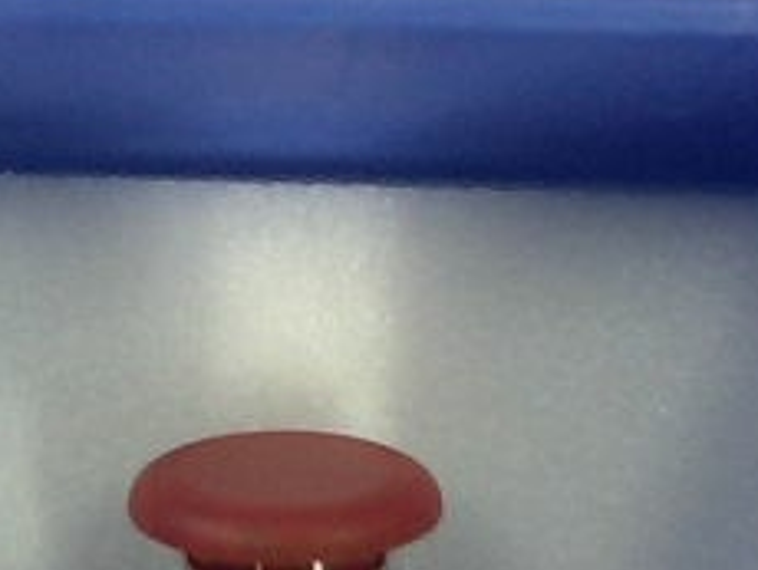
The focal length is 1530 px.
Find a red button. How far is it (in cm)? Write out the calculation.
Pixel: (281, 512)
Edge pixels: (130, 513), (439, 513)
Size in pixels = 439 - 130 = 309 px
Real size: about 3.8 cm
Depth = focal length * real size / size in pixels = 1530 * 3.8 / 309 = 18.8 cm
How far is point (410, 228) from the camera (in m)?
0.208
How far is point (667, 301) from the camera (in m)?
0.210
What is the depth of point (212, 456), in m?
0.198
